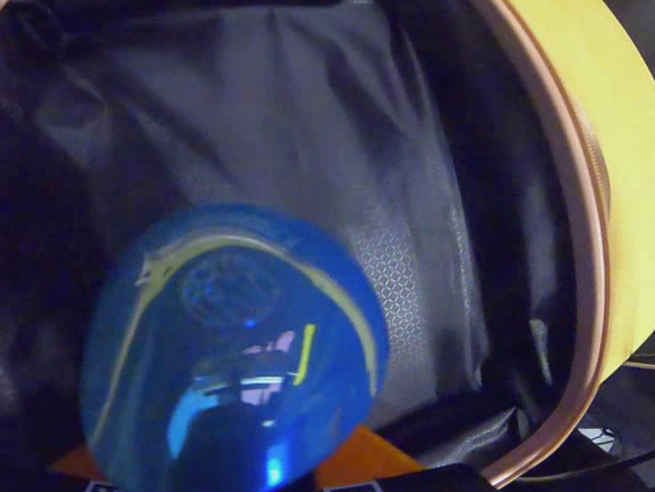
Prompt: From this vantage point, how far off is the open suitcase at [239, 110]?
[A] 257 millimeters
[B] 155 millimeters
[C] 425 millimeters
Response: B

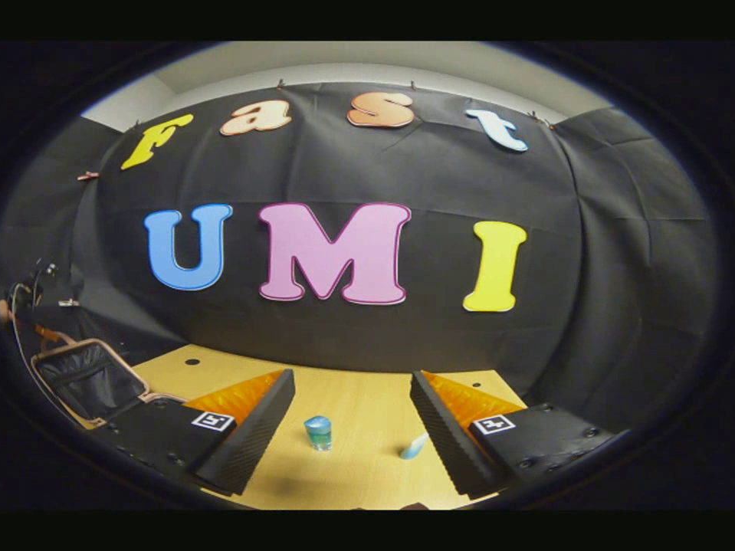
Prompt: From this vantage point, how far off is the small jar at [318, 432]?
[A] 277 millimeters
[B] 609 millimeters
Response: A

